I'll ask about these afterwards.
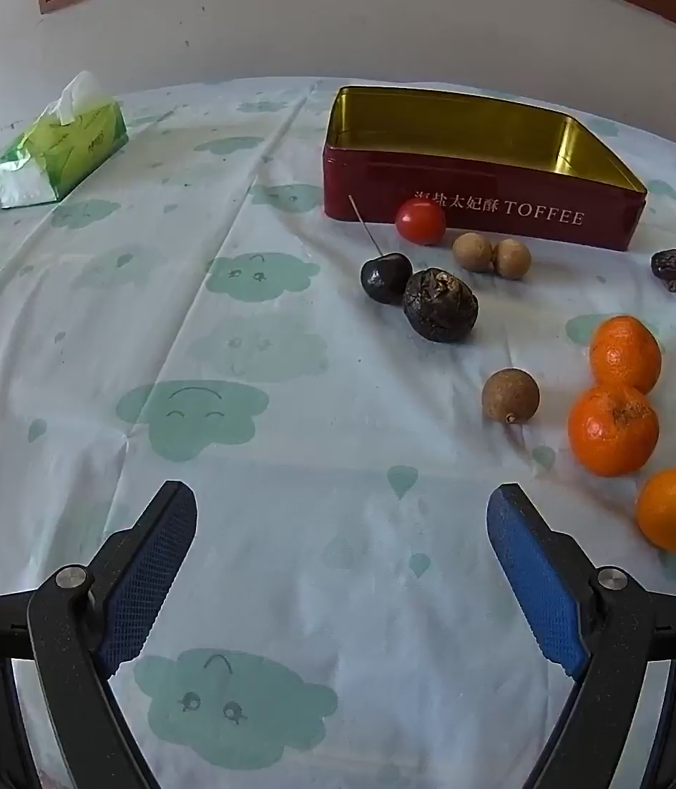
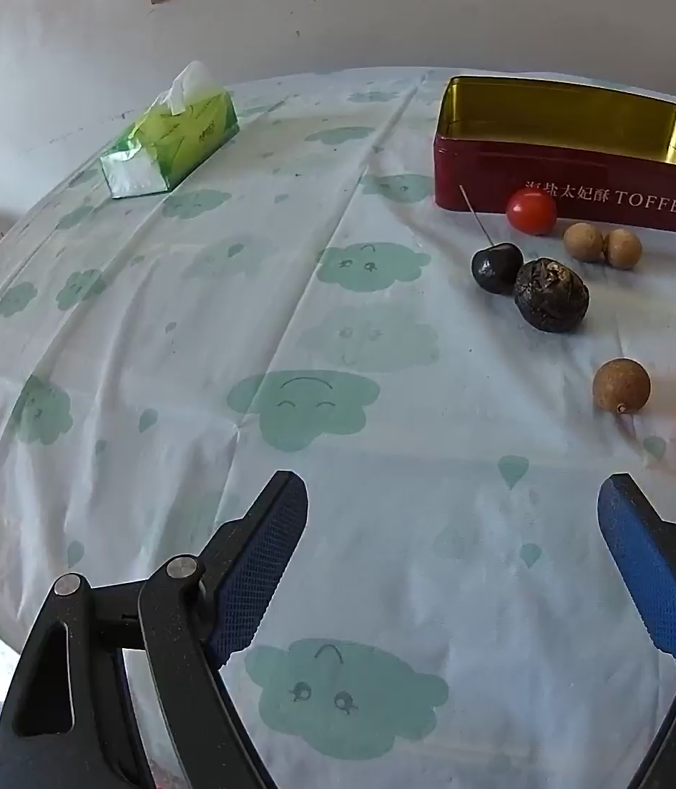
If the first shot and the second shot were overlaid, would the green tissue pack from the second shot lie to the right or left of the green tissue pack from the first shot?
Right
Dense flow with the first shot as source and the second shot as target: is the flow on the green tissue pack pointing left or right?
Right
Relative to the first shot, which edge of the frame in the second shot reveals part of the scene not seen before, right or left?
Left
